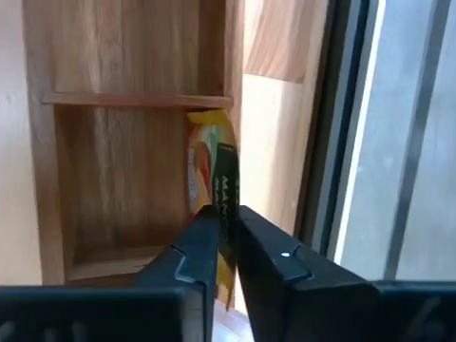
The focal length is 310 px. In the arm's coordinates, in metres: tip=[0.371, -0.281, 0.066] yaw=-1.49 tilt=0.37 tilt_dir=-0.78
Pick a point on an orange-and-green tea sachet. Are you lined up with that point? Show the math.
Orange-and-green tea sachet: pixel (213, 166)
Where the gripper would land: (188, 188)
Offset right in the image ~ -0.007 m (as if seen from straight overhead; perspective puts the point's pixel right of the landing spot)
Offset up in the image ~ 0.020 m
Image right, in the arm's axes = (cos(yaw), sin(yaw)) = (cos(-1.49), sin(-1.49)) = (0.081, -0.997)
Image up, in the arm's axes = (-sin(yaw), cos(yaw)) = (0.997, 0.081)
Move = offset right * image right + offset up * image up = -0.007 * (0.081, -0.997) + 0.020 * (0.997, 0.081) = (0.019, 0.009) m
Goal = tip + move = (0.371, -0.281) + (0.019, 0.009) = (0.390, -0.272) m
Distance to move = sqrt(0.019**2 + 0.009**2) = 0.021 m
Lined up (within 0.02 m)? 0.021 >= 0.02, so no
